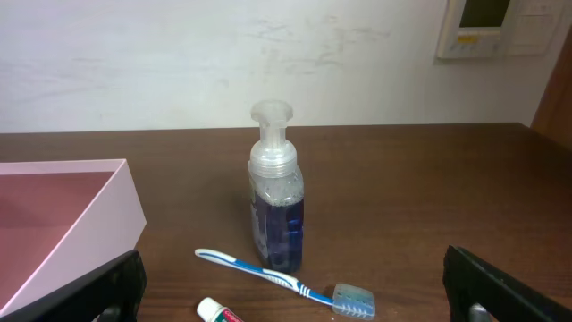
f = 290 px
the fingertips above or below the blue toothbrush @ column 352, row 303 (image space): above
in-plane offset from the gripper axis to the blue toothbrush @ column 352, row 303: 59 millimeters right, 146 millimeters down
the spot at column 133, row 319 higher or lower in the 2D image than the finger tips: lower
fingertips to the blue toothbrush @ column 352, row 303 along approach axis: 105 millimeters
